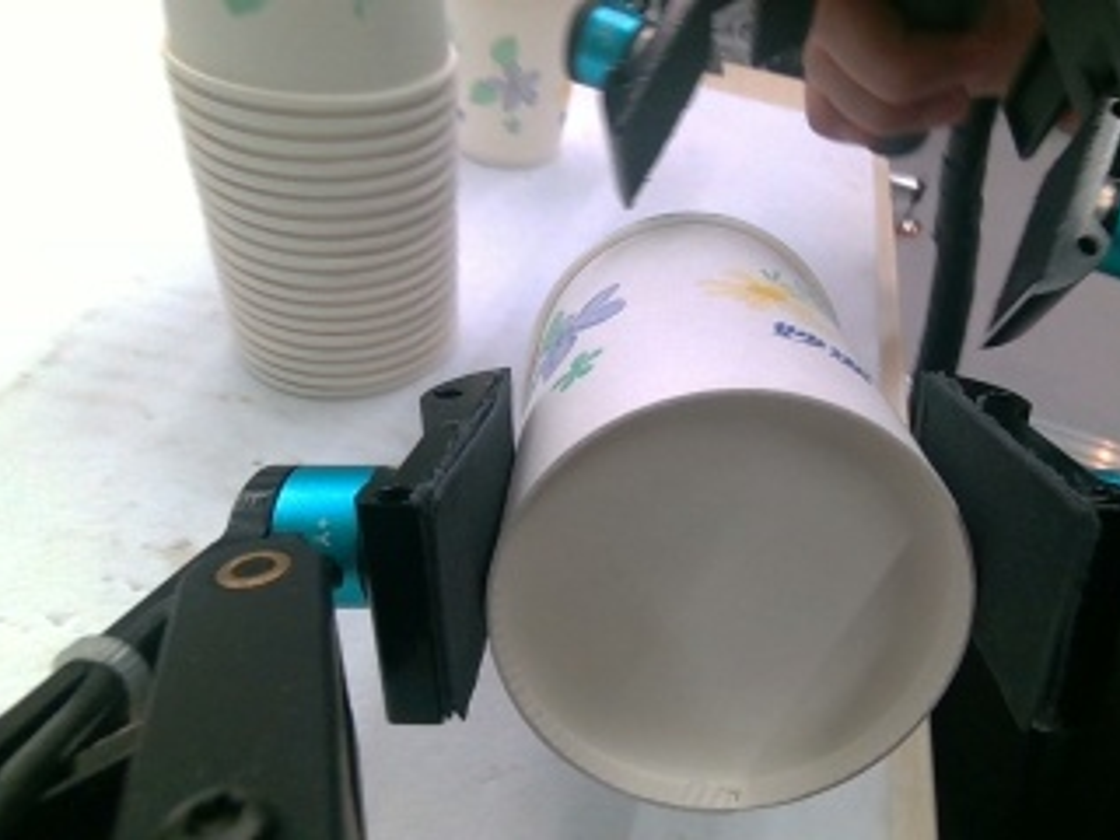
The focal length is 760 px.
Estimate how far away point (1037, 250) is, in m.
0.132
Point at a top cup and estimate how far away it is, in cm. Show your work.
Pixel: (278, 43)
Opposite edges: (169, 47), (446, 47)
Apparent span = 446 - 169 = 277 px
Real span ≈ 6.3 cm
Distance = focal length · real span / apparent span = 760 · 6.3 / 277 = 17.3 cm
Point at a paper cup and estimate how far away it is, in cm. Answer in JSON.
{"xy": [733, 582], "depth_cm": 7.9}
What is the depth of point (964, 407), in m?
0.093
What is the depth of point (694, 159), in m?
0.409
